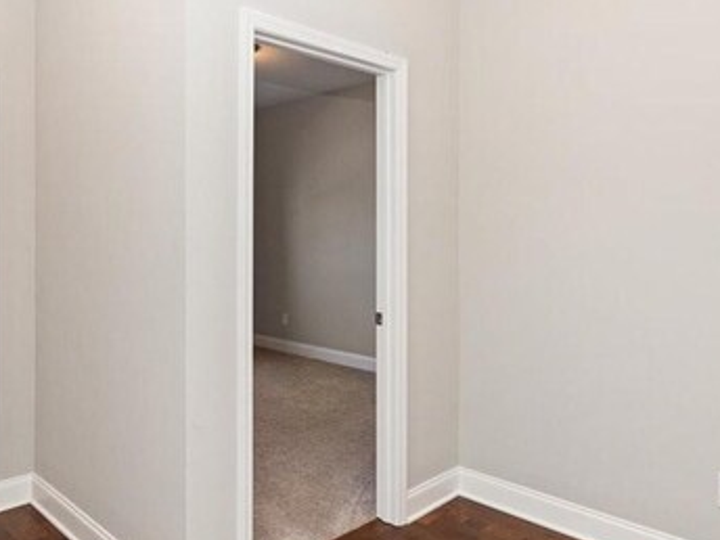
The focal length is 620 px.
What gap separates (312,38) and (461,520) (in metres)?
2.28

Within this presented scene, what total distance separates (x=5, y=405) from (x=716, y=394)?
313cm

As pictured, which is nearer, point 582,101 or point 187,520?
point 187,520

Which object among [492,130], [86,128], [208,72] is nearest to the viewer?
[208,72]

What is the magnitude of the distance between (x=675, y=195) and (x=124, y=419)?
7.76 feet

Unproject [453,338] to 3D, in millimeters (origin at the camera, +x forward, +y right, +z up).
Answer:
(3251, 465, -342)

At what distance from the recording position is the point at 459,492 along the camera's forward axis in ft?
10.8

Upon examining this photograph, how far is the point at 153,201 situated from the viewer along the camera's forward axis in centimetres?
216

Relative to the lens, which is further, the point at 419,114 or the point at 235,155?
the point at 419,114

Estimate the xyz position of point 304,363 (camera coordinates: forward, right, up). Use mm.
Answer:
(6463, -603, -958)

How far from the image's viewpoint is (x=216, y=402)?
2165mm

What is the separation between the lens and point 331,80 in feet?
18.8

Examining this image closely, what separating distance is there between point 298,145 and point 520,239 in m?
4.10

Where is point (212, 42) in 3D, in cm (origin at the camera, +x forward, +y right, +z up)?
(207, -52, 79)

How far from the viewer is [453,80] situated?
318 centimetres

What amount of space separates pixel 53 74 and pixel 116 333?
1319 mm

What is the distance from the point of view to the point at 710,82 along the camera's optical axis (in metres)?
2.47

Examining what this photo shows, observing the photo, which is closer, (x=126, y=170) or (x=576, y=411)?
(x=126, y=170)

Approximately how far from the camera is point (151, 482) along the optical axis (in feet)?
7.32

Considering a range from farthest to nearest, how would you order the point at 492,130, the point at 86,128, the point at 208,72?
the point at 492,130 → the point at 86,128 → the point at 208,72

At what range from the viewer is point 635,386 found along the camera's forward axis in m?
2.73

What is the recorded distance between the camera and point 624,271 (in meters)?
2.73

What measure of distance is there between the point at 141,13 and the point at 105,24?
0.31 m
